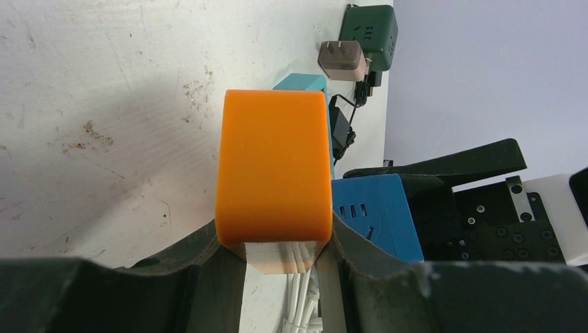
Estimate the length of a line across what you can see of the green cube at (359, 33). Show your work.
True size ≈ 6.6 cm
Opposite edges: (341, 29), (395, 41)
Apparent size = √((395 - 341)² + (41 - 29)²) = 55 px
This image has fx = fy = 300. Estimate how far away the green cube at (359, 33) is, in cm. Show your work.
Depth = focal length · true size / apparent size = 300 · 6.6 / 55 = 36.0 cm
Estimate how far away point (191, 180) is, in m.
0.192
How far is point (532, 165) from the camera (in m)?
0.636
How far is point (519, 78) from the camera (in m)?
0.574
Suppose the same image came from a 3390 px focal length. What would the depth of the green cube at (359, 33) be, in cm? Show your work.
Depth = focal length · true size / apparent size = 3390 · 6.6 / 55 = 406.8 cm
